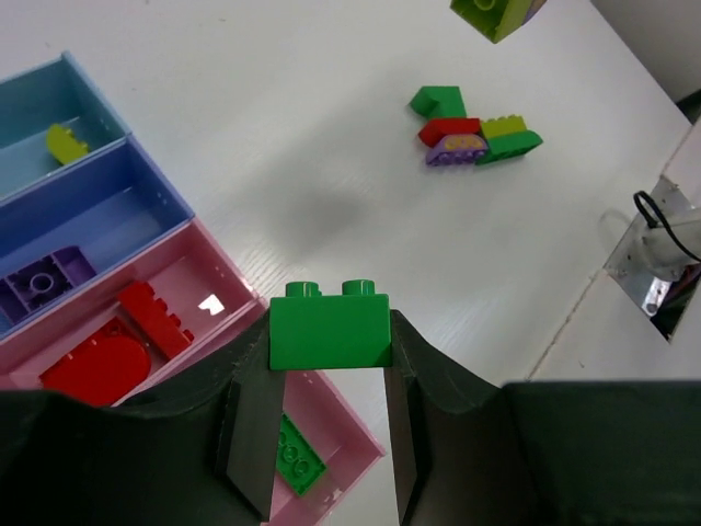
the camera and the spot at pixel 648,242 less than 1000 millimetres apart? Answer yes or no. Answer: yes
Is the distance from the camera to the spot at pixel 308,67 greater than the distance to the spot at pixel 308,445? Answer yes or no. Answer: yes
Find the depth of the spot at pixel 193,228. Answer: 311 millimetres
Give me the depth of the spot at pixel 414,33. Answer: 512 millimetres
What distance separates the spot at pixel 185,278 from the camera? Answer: 361 millimetres
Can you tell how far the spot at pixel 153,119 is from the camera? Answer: 385 millimetres
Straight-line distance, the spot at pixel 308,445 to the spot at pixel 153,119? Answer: 316 millimetres
